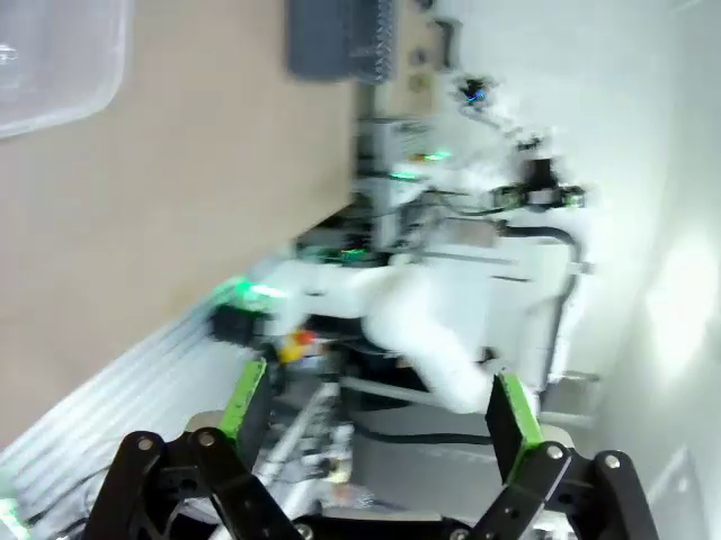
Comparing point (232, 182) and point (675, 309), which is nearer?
point (232, 182)

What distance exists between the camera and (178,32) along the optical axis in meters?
0.403

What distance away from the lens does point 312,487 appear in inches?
43.63

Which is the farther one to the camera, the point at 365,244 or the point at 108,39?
the point at 365,244

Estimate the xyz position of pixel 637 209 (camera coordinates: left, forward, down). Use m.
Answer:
(-2.152, 2.649, -0.515)

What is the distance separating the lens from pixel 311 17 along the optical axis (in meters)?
0.580

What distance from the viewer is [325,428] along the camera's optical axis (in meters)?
1.172

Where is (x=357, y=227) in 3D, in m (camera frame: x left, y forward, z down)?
(0.017, 2.053, -0.243)

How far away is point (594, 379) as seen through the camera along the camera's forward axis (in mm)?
3281

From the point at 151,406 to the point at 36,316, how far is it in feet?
1.330

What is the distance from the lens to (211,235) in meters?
0.548

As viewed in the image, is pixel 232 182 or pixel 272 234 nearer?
pixel 232 182

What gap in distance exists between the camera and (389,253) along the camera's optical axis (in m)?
2.015

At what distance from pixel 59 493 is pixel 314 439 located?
0.769 metres

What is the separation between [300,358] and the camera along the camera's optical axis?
1047mm

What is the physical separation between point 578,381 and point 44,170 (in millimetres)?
4093

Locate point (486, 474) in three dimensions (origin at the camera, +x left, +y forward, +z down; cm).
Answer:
(-93.0, 269.5, 147.6)

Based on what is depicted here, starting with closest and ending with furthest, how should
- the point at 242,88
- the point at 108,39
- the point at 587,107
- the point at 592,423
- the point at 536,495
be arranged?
the point at 536,495, the point at 108,39, the point at 242,88, the point at 587,107, the point at 592,423

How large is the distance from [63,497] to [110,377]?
0.720ft

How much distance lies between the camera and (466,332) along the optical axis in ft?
6.559

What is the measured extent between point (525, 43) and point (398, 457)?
3.279 m

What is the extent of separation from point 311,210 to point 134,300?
18.27 inches

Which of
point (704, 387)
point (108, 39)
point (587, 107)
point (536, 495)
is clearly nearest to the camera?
point (536, 495)
